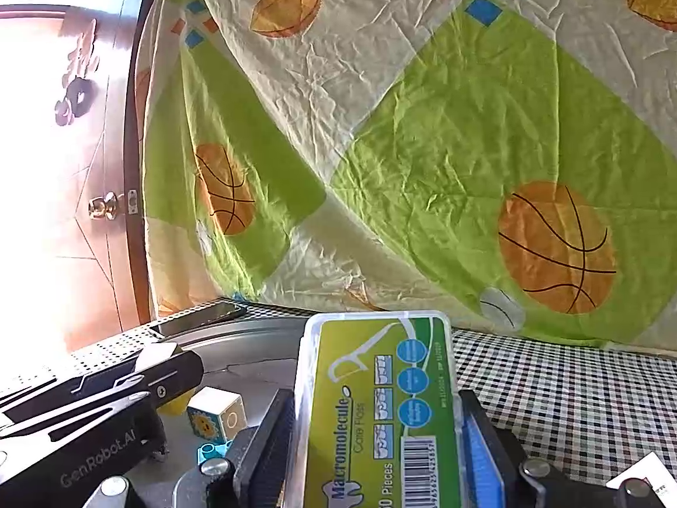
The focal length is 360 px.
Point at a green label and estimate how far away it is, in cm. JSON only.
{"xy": [384, 462], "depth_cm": 9.0}
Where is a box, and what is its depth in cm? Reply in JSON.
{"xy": [215, 412], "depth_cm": 23.8}
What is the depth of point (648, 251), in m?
0.33
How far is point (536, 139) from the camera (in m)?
0.35
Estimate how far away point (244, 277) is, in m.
0.57
